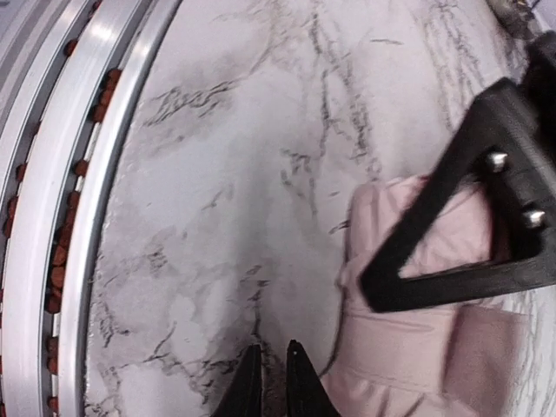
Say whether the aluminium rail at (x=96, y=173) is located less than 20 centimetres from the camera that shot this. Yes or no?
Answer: yes
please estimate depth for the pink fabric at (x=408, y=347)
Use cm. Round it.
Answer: about 9 centimetres
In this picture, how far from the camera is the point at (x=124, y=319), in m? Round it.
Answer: about 0.10 metres
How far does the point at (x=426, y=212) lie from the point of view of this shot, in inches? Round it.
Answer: about 4 inches
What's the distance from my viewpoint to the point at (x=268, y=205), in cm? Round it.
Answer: about 12 centimetres
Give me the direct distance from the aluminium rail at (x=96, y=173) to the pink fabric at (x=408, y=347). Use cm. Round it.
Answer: about 13 centimetres
